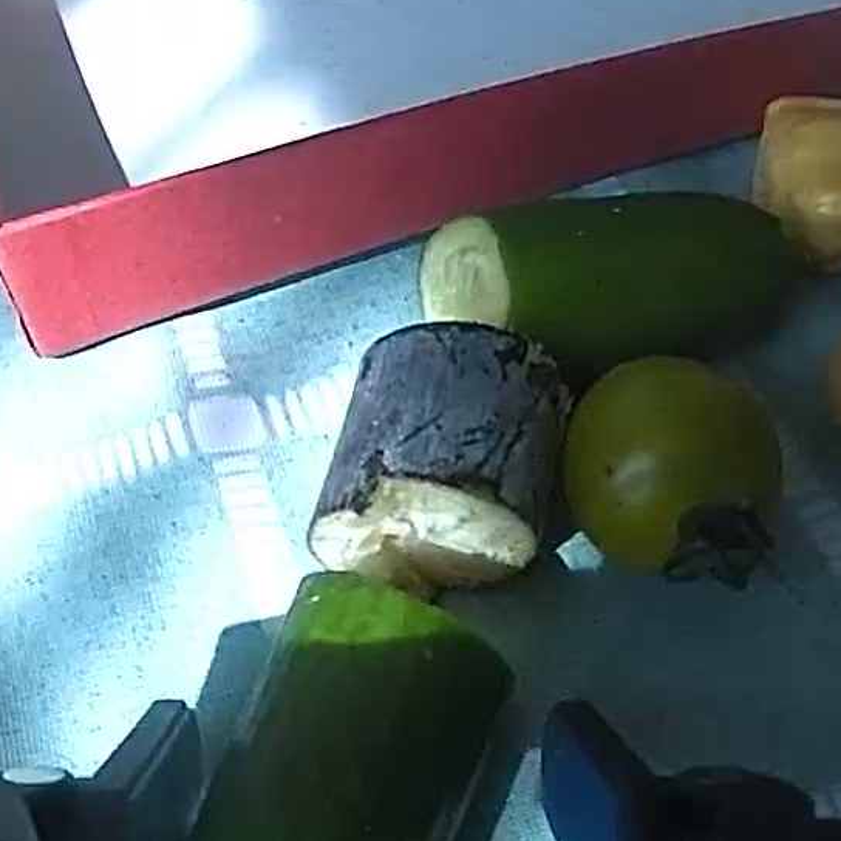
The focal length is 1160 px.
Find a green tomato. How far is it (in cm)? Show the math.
Position in the image: (670, 450)
Opposite edges: (651, 571), (692, 362)
Size in the image = √((692 - 651)² + (571 - 362)²) = 213 px
Real size ≈ 3.3 cm
Distance = focal length × real size / size in the image = 1160 × 3.3 / 213 = 18.0 cm
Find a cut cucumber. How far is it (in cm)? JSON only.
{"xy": [343, 778], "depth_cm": 13.4}
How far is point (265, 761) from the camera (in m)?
0.14
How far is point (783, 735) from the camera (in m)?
0.16
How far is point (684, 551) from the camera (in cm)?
16.6
